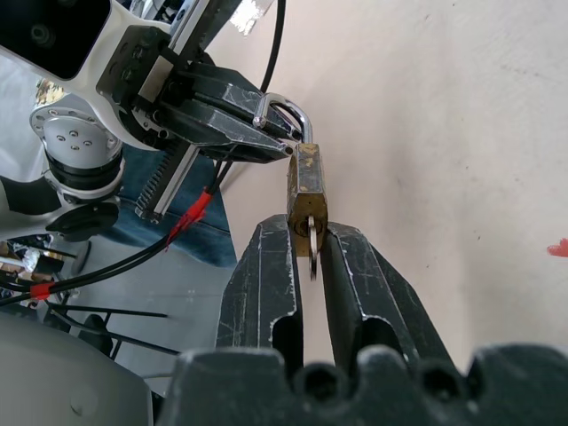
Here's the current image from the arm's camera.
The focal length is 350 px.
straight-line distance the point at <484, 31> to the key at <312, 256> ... 7.3 inches
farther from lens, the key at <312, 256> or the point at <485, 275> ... The point at <485, 275>
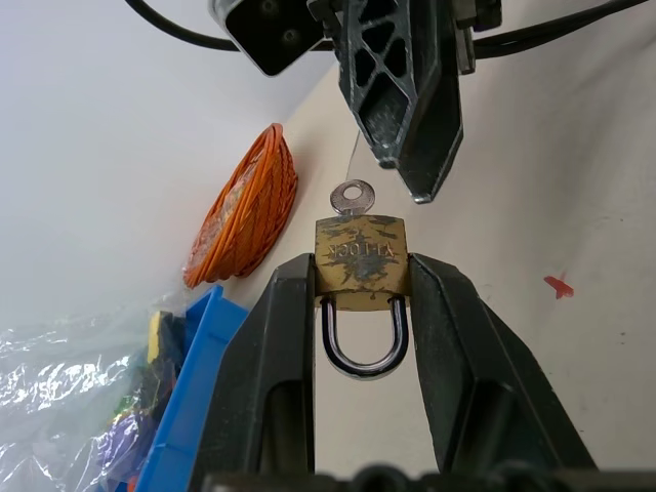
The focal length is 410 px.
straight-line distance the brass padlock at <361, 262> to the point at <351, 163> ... 13.9 inches
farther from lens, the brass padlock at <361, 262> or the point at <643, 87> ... The point at <643, 87>
